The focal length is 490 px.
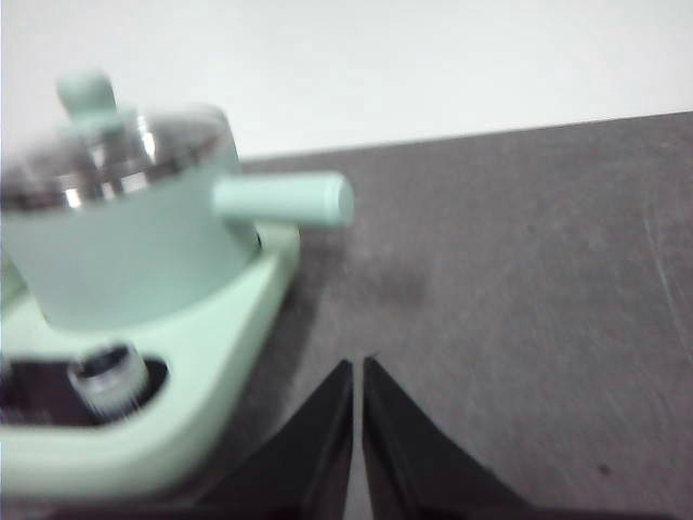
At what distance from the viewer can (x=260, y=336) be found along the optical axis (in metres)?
0.305

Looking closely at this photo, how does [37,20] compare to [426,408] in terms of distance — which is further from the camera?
[37,20]

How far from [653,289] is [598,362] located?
90mm

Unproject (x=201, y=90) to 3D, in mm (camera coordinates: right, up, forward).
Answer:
(-225, 247, 720)

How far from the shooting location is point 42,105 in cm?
76.2

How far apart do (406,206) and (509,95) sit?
27.1 centimetres

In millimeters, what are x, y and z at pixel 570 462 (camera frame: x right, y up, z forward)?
(105, -99, 240)

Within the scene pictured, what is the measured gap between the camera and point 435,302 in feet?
1.198

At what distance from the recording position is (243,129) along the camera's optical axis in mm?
743

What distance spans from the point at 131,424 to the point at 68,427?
0.100 ft

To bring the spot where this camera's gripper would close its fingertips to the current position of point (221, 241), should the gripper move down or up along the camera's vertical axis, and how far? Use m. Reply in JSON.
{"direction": "up", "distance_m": 0.041}

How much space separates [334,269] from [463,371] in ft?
0.542

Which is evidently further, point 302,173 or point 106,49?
point 106,49

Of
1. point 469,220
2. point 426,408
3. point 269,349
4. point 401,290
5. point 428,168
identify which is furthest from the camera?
point 428,168

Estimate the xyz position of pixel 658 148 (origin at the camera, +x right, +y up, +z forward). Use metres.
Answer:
(0.342, 0.124, 0.553)

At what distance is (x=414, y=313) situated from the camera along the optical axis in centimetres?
35.8

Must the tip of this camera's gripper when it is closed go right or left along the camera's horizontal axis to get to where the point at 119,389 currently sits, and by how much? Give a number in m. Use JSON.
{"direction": "left", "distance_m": 0.114}

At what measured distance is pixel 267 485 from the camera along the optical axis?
71mm

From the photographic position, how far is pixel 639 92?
0.643 meters

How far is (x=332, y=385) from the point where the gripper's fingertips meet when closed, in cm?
2.0

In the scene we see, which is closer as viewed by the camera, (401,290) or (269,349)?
(269,349)

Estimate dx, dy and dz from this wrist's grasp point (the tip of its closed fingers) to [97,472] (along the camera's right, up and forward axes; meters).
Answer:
(-0.115, -0.065, 0.093)

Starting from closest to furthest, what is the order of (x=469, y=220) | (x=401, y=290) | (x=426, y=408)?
(x=426, y=408) < (x=401, y=290) < (x=469, y=220)

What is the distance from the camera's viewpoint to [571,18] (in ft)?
2.016

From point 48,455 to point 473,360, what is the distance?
0.232 meters

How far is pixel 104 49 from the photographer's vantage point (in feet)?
2.319

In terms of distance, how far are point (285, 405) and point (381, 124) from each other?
20.02 inches
